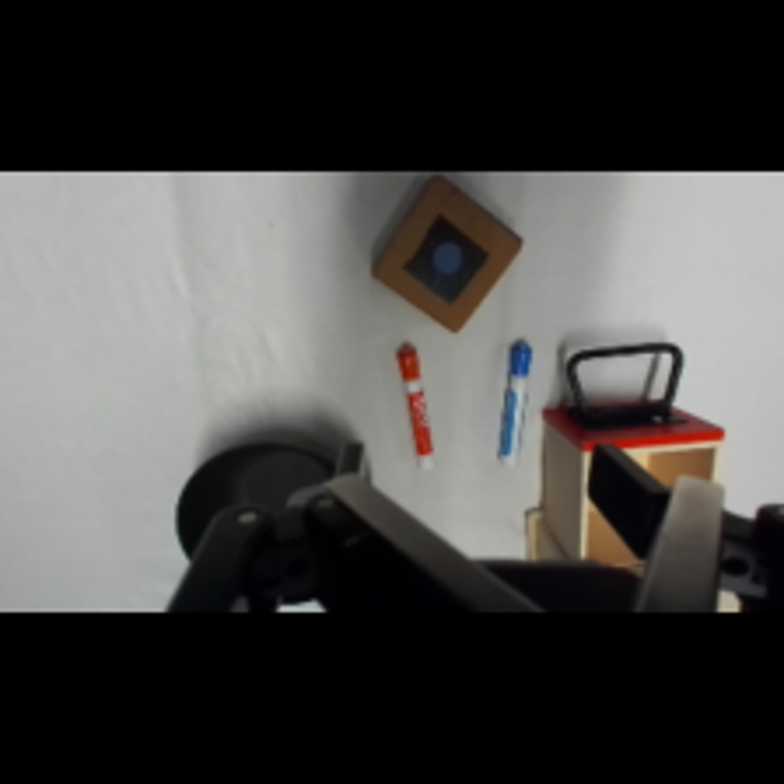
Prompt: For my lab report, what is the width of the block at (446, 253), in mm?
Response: 89

